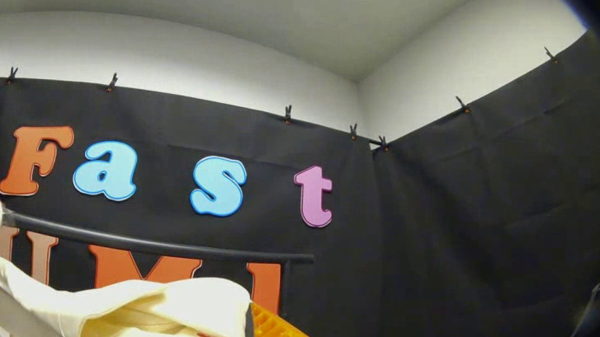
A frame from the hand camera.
the surface at (342, 320)/the surface at (338, 49) farther from lens:
the surface at (338, 49)
d_depth(the surface at (123, 38), the surface at (125, 87)):
1.4 feet
d(the surface at (342, 320), the surface at (341, 5)):
7.7 feet
the surface at (341, 5) z distance from camera:
5.8 feet
excess range of the surface at (230, 72) relative to the surface at (115, 52):
1.6 feet
